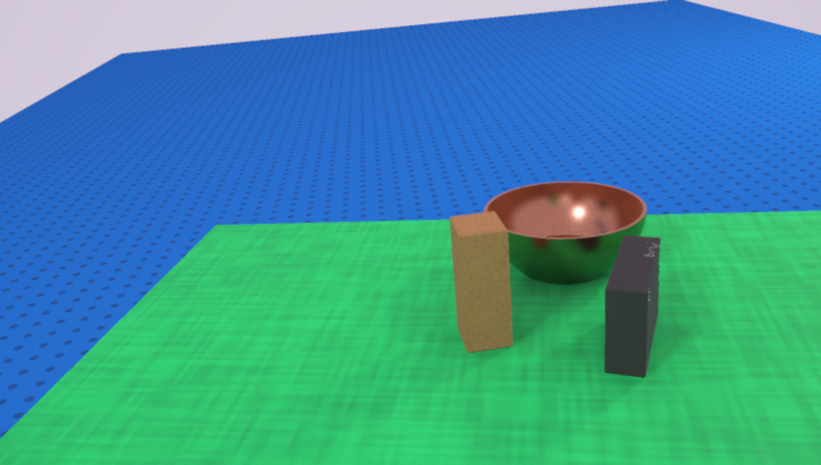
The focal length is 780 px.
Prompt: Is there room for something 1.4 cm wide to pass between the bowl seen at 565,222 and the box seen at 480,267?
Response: Yep.

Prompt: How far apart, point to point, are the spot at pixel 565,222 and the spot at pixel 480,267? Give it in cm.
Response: 12.8 cm.

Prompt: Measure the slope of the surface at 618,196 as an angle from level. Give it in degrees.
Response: 83 deg.

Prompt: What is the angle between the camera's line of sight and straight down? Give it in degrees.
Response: 68 deg.

